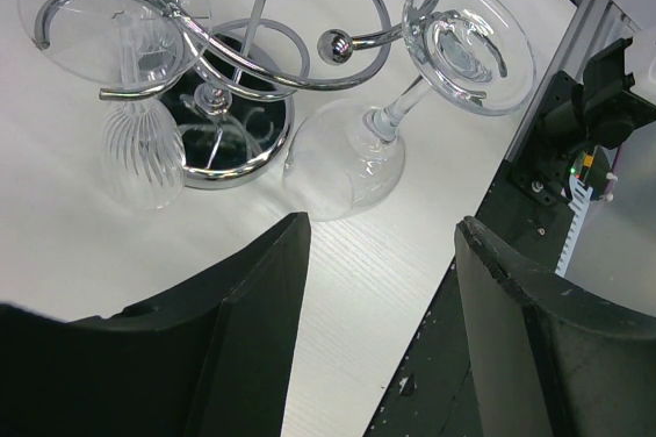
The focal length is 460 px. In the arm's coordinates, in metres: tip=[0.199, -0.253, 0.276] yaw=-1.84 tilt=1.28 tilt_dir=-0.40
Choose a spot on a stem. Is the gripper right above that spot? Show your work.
Stem: pixel (386, 119)
Going straight down, the gripper lands at: (256, 299)
Error right in the picture ≈ 0.036 m
Error up in the picture ≈ 0.086 m
Picture right, in the arm's axes = (cos(yaw), sin(yaw)) = (cos(-1.84), sin(-1.84)) = (-0.266, -0.964)
Picture up, in the arm's axes = (-sin(yaw), cos(yaw)) = (0.964, -0.266)
Move = error right × picture right + error up × picture up = 0.036 × (-0.266, -0.964) + 0.086 × (0.964, -0.266) = (0.073, -0.058) m
New position = tip + move = (0.199, -0.253) + (0.073, -0.058) = (0.272, -0.311) m
Distance to move = √(0.073² + (-0.058)²) = 0.093 m
Lined up (within 0.02 m)? 0.093 ≥ 0.02, so no
